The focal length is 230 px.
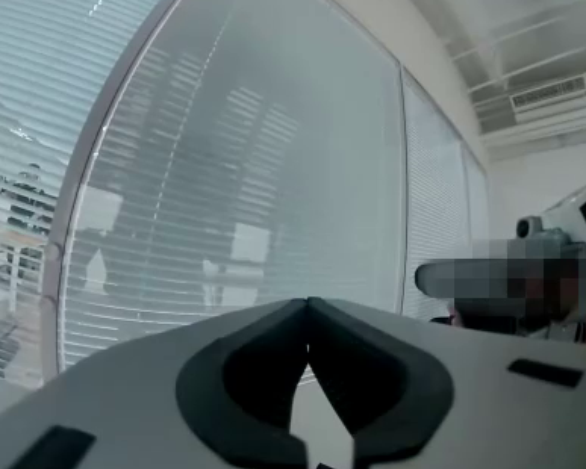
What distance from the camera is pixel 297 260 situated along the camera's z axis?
2.070 ft

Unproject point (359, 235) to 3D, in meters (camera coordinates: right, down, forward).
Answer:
(0.232, 0.006, 0.779)

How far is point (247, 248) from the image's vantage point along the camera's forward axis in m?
0.55

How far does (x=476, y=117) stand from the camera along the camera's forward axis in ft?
7.35

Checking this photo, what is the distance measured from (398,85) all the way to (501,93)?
2.45m

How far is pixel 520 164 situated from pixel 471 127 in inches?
45.09

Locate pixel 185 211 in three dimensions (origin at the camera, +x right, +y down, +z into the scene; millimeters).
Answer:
(-231, -46, 469)

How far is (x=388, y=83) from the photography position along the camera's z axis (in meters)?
0.94

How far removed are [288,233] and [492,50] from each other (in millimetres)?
3035

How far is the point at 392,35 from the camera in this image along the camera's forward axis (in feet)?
3.37

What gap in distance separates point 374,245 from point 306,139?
0.46 meters

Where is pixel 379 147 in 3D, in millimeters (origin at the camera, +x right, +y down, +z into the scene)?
(360, -358, 861)

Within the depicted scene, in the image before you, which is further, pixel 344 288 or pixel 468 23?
pixel 468 23

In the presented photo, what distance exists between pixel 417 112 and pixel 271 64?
0.99 meters

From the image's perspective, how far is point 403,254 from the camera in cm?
94.4

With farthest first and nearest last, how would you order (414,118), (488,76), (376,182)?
(488,76)
(414,118)
(376,182)

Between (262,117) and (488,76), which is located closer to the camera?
(262,117)

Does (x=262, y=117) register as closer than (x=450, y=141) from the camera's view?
Yes

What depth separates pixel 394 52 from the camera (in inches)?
39.97

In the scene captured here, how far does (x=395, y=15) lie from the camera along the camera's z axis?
3.611ft

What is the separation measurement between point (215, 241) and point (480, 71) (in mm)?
3418

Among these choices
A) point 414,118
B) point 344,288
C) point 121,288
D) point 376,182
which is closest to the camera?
point 121,288

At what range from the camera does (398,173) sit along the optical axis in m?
0.94
